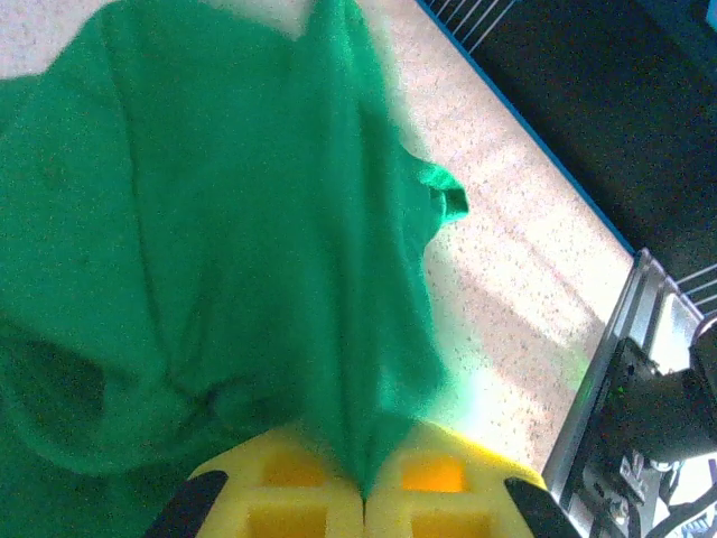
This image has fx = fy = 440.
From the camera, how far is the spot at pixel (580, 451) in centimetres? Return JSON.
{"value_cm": 31.8}
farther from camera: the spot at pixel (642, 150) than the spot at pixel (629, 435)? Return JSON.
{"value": true}
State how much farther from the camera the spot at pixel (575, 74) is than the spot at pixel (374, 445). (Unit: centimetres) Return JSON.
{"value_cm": 48.8}
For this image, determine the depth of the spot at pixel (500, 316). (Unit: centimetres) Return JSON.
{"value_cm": 35.1}
